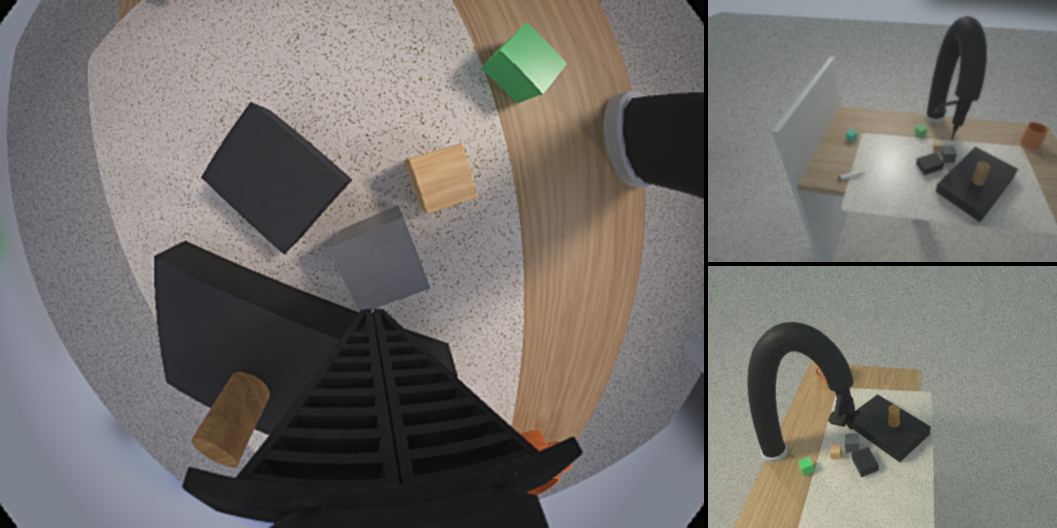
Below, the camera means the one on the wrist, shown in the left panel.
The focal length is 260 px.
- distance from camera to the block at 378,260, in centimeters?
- about 15.0 cm
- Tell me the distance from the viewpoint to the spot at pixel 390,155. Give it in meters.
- about 0.171 m
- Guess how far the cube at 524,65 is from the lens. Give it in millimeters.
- about 103 mm
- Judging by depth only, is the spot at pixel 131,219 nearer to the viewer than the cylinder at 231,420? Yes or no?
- no
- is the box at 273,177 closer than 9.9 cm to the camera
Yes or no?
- no
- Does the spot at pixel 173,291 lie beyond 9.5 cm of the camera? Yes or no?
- yes
